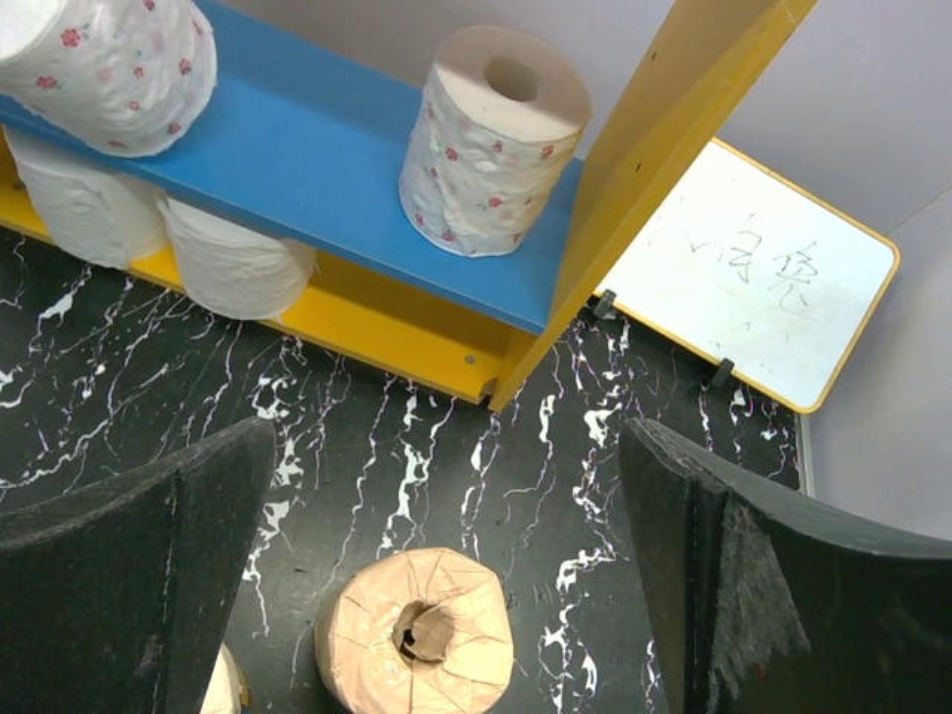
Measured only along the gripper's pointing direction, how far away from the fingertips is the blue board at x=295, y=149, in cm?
32.4 cm

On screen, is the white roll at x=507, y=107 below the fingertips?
no

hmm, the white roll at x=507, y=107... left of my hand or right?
right

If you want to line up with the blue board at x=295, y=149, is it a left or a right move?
left

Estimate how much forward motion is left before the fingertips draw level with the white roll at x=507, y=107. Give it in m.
0.259 m

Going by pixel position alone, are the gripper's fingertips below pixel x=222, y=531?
no

